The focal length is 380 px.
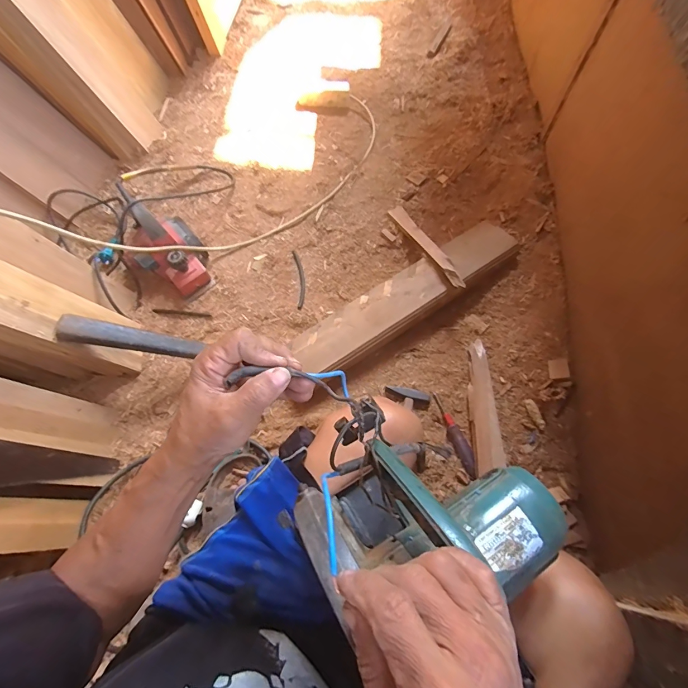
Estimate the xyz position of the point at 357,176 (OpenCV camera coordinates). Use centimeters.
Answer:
(3.9, -47.7, 107.1)

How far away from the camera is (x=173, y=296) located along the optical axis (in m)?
0.90

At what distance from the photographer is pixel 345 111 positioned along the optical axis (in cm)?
121.1

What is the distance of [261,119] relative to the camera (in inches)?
46.45

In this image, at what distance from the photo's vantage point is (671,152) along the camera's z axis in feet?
1.86

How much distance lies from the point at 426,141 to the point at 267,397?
3.715ft

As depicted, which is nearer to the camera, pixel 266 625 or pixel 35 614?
pixel 35 614

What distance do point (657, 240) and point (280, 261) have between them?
0.73 m

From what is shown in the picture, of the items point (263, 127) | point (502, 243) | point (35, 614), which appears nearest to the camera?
point (35, 614)

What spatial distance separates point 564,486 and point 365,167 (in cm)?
93.1

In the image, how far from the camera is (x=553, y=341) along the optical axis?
0.81 m

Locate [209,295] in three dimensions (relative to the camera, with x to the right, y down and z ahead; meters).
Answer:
(-0.321, -0.117, 0.901)

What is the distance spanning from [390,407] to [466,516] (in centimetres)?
16.9

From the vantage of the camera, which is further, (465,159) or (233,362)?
(465,159)

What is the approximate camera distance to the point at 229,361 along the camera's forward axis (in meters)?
0.32

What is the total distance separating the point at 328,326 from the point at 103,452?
0.49m

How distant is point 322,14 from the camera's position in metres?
1.43

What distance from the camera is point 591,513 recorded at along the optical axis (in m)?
0.67

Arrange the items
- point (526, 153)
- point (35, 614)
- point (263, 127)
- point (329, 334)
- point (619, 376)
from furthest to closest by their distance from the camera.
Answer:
point (263, 127) > point (526, 153) > point (329, 334) > point (619, 376) > point (35, 614)

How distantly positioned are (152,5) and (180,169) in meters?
0.61

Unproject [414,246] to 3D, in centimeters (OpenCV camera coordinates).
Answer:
(17.9, -24.9, 96.3)

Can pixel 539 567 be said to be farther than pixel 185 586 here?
No

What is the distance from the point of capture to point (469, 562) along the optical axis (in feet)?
0.74
